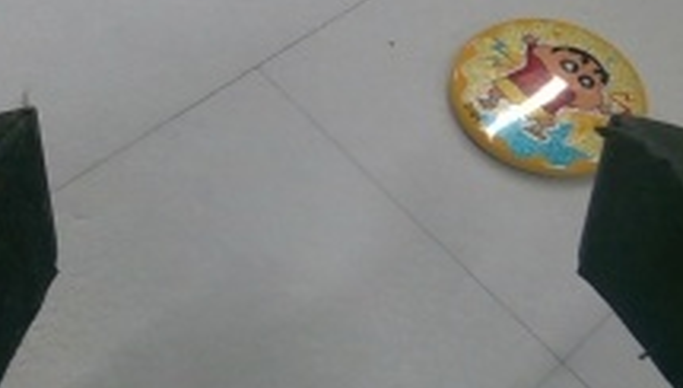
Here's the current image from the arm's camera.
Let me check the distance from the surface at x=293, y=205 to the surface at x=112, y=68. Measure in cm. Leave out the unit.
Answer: 5.5
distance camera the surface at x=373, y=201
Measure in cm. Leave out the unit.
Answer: 14.7
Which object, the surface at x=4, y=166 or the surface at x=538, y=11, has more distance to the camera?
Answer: surface at x=538, y=11
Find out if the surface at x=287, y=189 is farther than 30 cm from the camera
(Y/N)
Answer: N.
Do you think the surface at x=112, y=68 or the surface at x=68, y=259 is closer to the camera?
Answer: surface at x=68, y=259
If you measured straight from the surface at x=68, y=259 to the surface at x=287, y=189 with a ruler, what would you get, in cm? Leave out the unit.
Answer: 4.7
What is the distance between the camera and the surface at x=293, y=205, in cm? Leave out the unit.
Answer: 14.4
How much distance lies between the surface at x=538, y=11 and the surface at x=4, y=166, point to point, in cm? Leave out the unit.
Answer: 14.2
